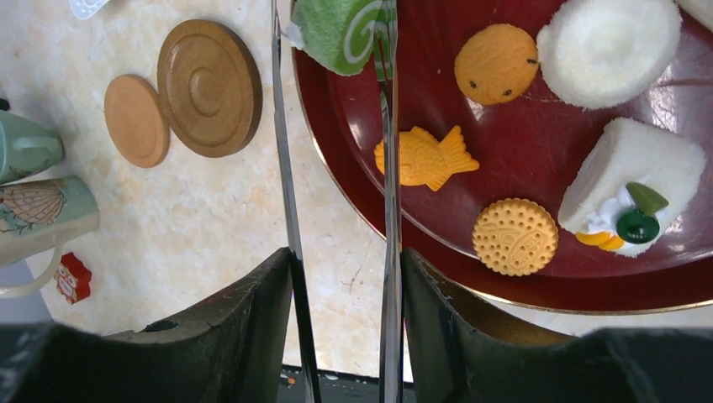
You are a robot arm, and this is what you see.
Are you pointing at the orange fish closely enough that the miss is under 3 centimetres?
no
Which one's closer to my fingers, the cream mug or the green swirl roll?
the green swirl roll
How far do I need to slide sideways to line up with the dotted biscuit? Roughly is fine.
right: 10 centimetres
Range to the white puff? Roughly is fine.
16 centimetres
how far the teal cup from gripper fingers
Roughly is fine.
42 centimetres
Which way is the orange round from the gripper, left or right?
right
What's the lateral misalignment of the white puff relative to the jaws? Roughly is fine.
right: 11 centimetres
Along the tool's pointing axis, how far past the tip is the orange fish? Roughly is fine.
8 centimetres
